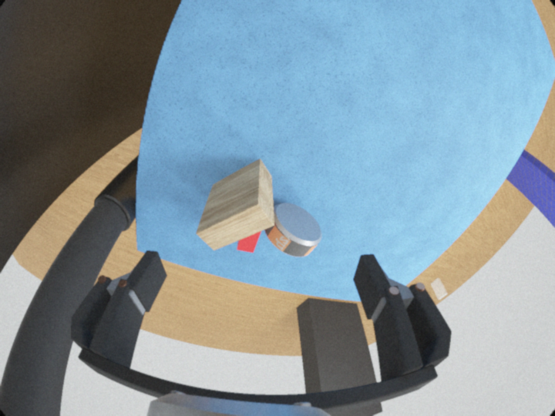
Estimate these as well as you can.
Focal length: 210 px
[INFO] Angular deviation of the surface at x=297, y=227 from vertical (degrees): 0
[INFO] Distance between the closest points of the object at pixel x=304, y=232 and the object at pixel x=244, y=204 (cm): 3.1
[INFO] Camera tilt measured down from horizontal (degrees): 52
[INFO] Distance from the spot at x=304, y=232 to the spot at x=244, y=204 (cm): 10.9
